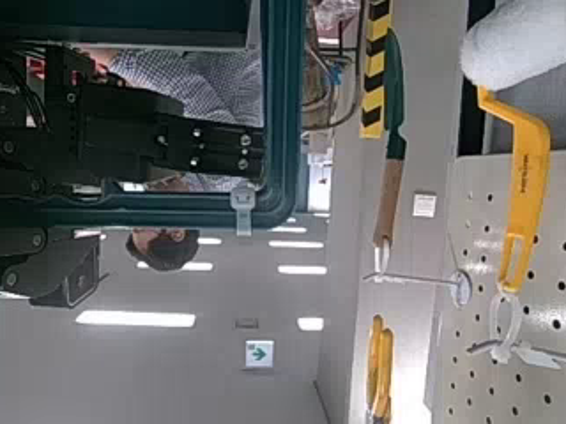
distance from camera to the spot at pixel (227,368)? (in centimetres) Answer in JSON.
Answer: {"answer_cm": 308.6}
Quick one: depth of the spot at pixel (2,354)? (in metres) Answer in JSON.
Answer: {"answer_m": 3.107}
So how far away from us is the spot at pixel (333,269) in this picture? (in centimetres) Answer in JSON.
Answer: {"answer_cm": 273.4}
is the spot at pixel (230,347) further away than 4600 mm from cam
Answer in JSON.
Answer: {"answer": false}
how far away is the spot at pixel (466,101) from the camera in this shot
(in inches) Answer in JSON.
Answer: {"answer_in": 16.8}
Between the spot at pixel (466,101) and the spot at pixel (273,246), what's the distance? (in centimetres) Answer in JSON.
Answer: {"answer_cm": 361.0}
